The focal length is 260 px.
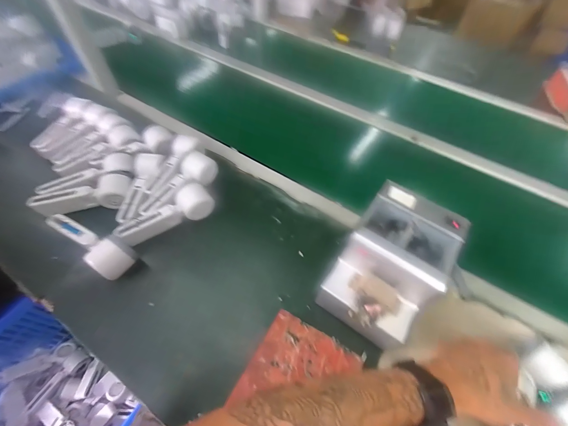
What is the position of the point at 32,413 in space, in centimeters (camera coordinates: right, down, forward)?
(-67.6, 53.9, 70.2)

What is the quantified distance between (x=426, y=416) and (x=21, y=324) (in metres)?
0.974

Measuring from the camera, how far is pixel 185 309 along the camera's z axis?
46.0 cm

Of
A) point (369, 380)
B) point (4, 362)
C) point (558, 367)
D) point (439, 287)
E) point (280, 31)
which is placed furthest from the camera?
point (280, 31)

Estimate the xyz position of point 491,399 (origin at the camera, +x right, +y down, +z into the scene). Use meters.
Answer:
(0.225, 0.203, 0.284)

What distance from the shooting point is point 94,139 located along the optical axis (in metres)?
0.548

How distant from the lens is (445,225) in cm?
35.3

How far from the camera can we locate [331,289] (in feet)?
1.200

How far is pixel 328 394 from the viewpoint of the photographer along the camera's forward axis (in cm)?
25.4

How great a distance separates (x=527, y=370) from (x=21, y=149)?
3.481 ft

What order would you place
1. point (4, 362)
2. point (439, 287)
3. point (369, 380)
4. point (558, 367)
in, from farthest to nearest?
1. point (4, 362)
2. point (558, 367)
3. point (439, 287)
4. point (369, 380)

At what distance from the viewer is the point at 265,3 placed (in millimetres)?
1029

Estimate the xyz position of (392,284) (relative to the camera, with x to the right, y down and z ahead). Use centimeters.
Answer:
(15.0, 9.9, 36.2)

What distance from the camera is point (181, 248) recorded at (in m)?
0.470

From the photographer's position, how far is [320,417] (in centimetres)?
23.6

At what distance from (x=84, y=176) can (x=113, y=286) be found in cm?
22.2

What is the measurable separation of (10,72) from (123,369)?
0.698 m

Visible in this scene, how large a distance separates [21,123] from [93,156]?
0.233 meters

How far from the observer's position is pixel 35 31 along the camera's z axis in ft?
2.242

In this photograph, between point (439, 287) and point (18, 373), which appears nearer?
point (439, 287)

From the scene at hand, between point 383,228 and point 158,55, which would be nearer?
point 383,228

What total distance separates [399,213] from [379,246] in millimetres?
74

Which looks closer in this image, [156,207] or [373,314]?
[373,314]
